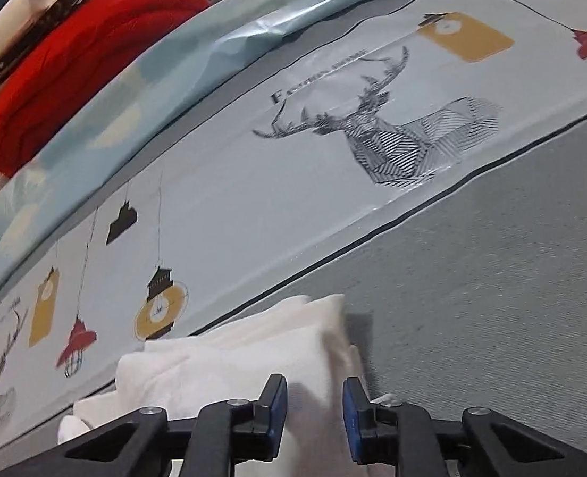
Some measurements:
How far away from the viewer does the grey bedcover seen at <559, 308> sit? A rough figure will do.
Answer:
0.17 meters
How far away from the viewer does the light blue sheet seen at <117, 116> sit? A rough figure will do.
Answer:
0.65 meters
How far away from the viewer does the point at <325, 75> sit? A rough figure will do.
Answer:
0.42 meters
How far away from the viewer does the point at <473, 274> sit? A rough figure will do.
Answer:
0.21 meters
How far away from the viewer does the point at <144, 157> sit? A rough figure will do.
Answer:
0.54 meters
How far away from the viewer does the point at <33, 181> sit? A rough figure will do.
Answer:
0.71 meters
